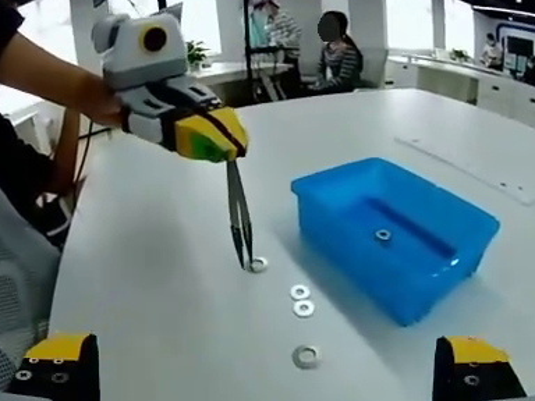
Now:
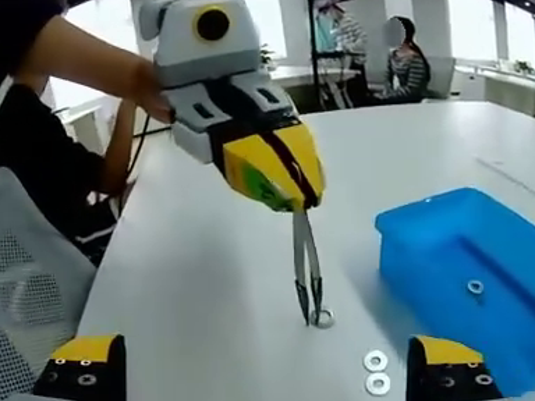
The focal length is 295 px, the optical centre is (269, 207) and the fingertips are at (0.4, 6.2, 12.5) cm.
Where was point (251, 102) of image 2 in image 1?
[186, 96]
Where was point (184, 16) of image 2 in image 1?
[132, 32]
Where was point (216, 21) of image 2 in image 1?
[157, 36]
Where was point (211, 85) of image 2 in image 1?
[152, 87]
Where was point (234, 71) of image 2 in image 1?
[169, 75]
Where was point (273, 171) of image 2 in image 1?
[214, 134]
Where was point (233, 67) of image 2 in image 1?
[168, 72]
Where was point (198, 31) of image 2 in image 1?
[143, 44]
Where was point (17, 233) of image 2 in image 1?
out of view
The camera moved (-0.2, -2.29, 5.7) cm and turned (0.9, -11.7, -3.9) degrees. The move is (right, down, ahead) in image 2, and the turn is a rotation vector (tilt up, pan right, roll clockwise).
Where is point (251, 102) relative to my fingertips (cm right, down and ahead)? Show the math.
Match in image 1: (186, 96)
Lens distortion: too large to triangulate
Depth by eye ≈ 18.6 cm
Right of the camera ≈ -1.2 cm
Down from the camera ≈ -7.0 cm
Offset = (right, down, depth) − fingertips = (-1.2, -7.0, 18.6) − (0.4, 6.2, 12.5) = (-1.6, -13.2, 6.1) cm
Would closing now pinch that exact spot? no
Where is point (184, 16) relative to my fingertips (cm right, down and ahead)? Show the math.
Match in image 1: (132, 32)
Lens distortion: too large to triangulate
Depth by eye ≈ 15.9 cm
Right of the camera ≈ -5.6 cm
Down from the camera ≈ -12.7 cm
Offset = (right, down, depth) − fingertips = (-5.6, -12.7, 15.9) − (0.4, 6.2, 12.5) = (-6.0, -18.9, 3.4) cm
Would closing now pinch that exact spot? no
